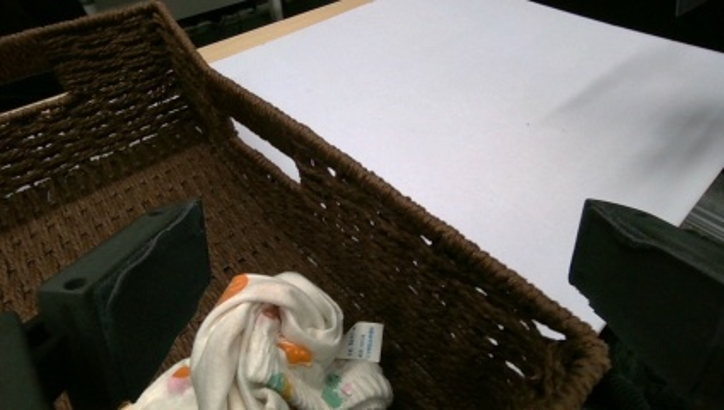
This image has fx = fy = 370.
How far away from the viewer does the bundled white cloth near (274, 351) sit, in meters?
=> 0.155 metres
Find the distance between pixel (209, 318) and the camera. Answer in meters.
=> 0.155 metres
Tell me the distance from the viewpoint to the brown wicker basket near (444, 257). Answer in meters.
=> 0.140 metres
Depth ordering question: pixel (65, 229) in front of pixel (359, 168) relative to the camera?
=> no
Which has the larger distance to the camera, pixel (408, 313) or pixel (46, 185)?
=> pixel (46, 185)
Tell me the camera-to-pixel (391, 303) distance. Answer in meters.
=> 0.206 metres
